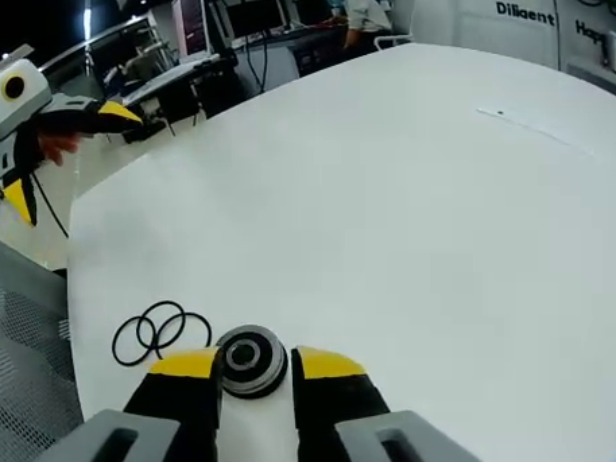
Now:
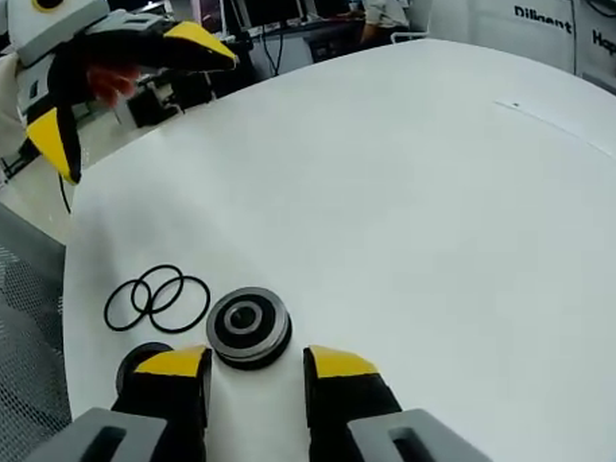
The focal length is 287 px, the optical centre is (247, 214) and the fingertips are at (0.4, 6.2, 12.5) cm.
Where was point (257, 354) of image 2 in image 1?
[257, 386]
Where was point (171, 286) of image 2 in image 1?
[174, 322]
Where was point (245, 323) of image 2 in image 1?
[245, 360]
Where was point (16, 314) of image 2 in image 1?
[27, 351]
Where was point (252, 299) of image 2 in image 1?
[251, 337]
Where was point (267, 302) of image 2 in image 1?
[264, 340]
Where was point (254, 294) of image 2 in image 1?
[252, 332]
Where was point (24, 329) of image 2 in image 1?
[36, 365]
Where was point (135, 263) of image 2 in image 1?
[136, 295]
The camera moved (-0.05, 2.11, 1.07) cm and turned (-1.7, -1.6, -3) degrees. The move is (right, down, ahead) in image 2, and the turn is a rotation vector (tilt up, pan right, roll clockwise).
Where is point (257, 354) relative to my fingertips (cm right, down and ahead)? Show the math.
Same point in image 1: (257, 386)
Lens distortion: too large to triangulate
Estimated depth ≈ 12.3 cm
Right of the camera ≈ 0.4 cm
Down from the camera ≈ 6.5 cm
Offset = (right, down, depth) - fingertips = (0.4, 6.5, 12.3) - (0.4, 6.2, 12.5) = (0.0, 0.3, -0.2) cm
Would closing now pinch that exact spot? yes
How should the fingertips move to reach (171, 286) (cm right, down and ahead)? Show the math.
Same point in image 1: (174, 322)
Lens distortion: too large to triangulate
Estimated depth ≈ 19.2 cm
Right of the camera ≈ -5.3 cm
Down from the camera ≈ 5.0 cm
Offset = (right, down, depth) - fingertips = (-5.3, 5.0, 19.2) - (0.4, 6.2, 12.5) = (-5.7, -1.2, 6.7) cm
Would closing now pinch that exact spot? no
